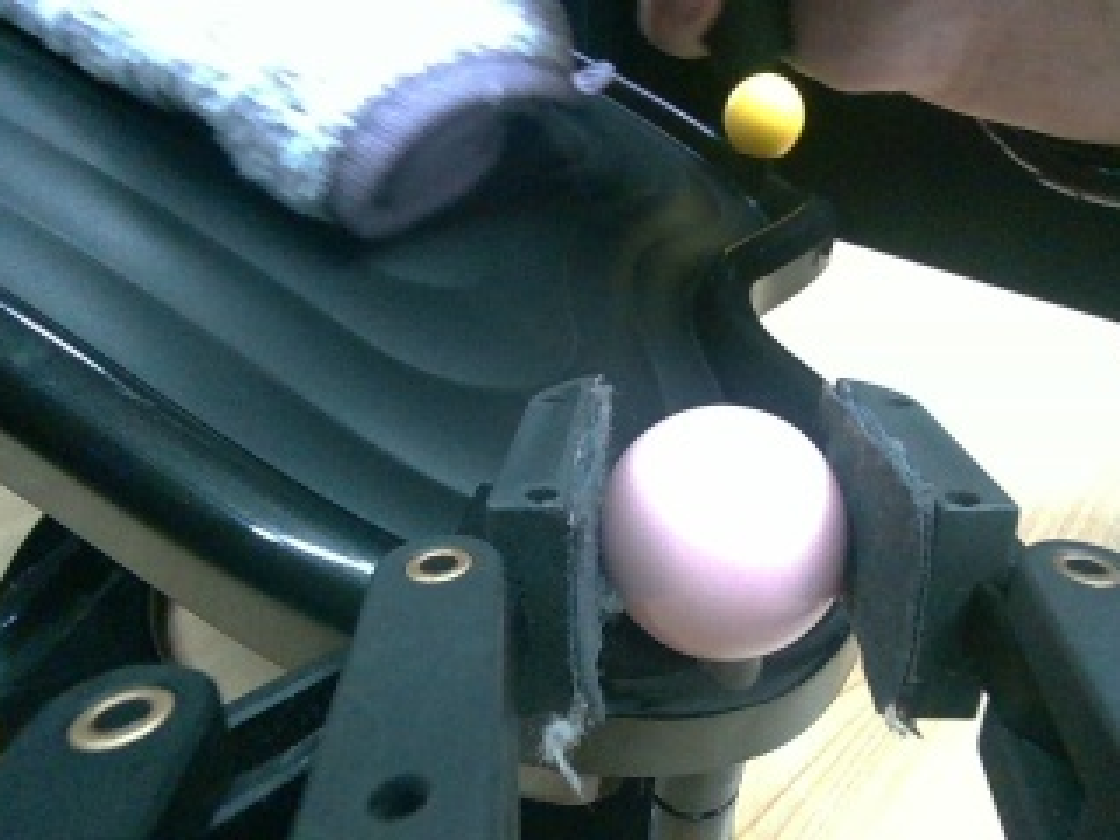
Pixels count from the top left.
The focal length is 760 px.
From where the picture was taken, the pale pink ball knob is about 3.3 in away.
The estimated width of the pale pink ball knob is 1.1 in.
